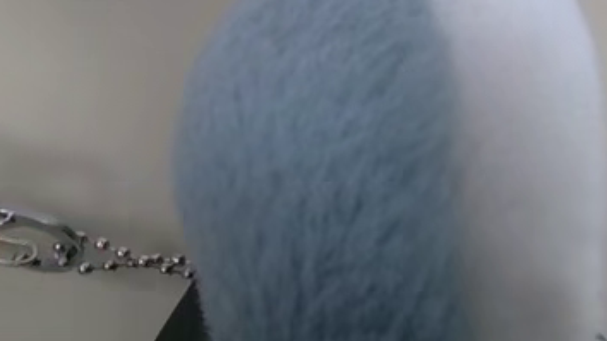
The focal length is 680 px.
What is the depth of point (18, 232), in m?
0.111
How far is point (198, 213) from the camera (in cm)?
6.1
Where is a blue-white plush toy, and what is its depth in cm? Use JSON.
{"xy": [390, 149], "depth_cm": 5.5}
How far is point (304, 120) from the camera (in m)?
0.057
